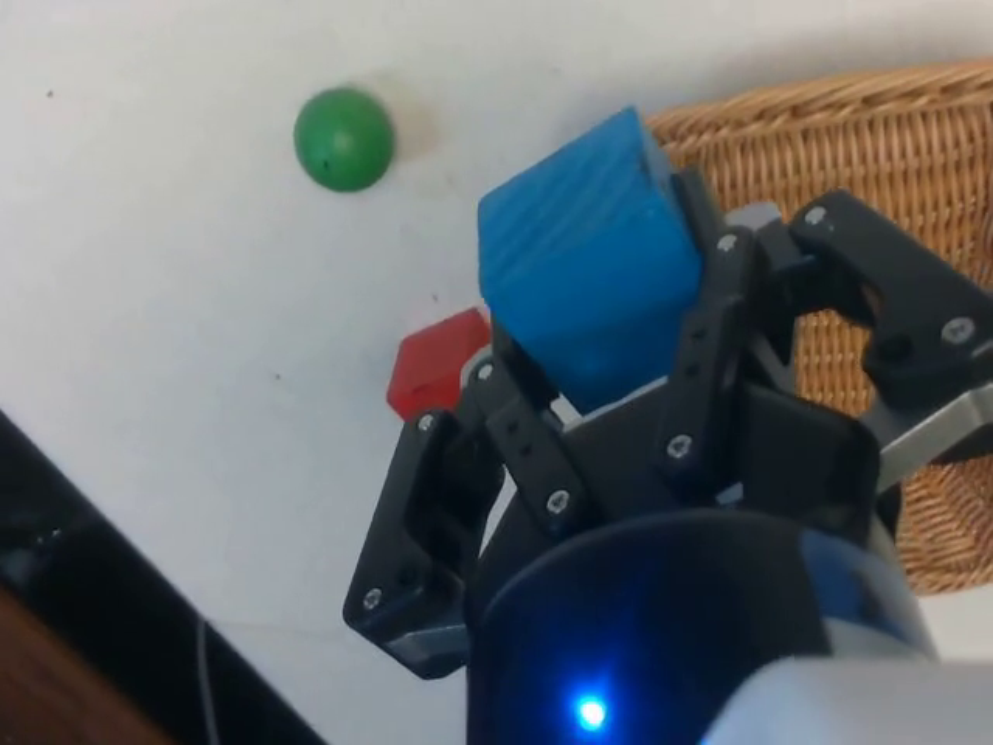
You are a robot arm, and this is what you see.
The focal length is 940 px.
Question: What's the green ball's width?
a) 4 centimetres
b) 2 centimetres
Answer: a)

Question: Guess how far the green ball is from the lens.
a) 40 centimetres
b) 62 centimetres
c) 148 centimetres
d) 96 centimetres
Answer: a)

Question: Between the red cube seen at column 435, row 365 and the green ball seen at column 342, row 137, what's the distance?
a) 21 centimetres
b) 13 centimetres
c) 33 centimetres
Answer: b)

